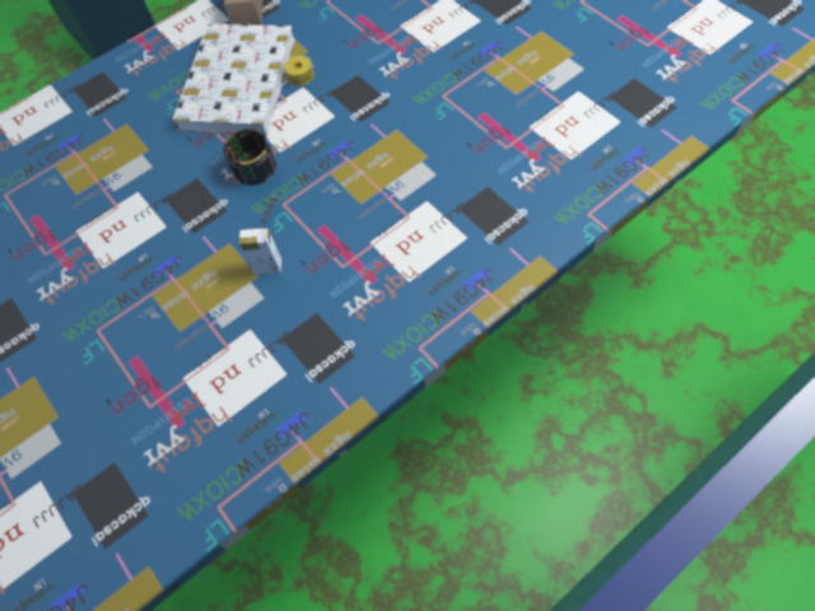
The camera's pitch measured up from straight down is 29°.
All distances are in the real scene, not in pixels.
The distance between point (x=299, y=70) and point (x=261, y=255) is 326 mm.
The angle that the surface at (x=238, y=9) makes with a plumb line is 1°.
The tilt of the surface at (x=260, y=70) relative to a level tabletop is 0°.
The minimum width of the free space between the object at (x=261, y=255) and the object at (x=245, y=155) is 121 mm.
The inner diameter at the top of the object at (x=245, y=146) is 53 mm.
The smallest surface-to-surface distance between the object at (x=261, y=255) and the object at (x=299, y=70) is 296 mm.
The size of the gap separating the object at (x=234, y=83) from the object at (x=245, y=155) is 29 mm.
